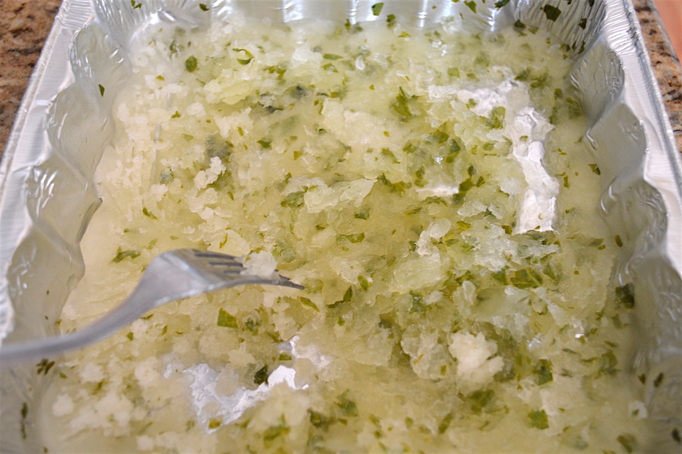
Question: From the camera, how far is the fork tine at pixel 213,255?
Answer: 8.4 inches

